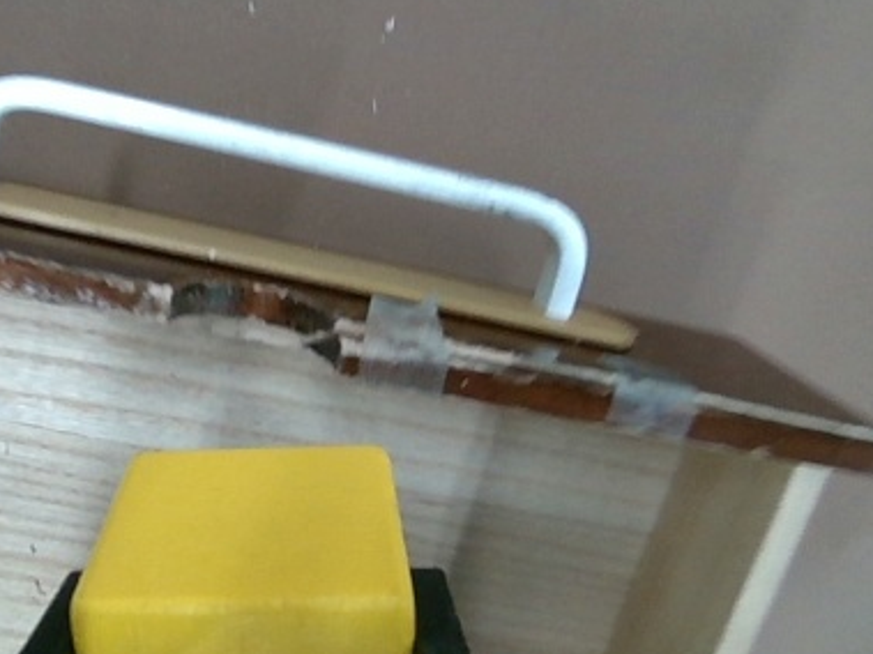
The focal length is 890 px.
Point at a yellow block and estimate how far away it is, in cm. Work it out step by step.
Pixel: (245, 611)
Endpoints: (77, 641), (411, 641)
Size in pixels = 411 - 77 = 334 px
Real size ~ 4.7 cm
Distance from the camera = focal length * real size / size in pixels = 890 * 4.7 / 334 = 12.5 cm
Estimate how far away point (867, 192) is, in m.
0.394
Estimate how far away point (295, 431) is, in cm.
28.0
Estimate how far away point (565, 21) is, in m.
0.361
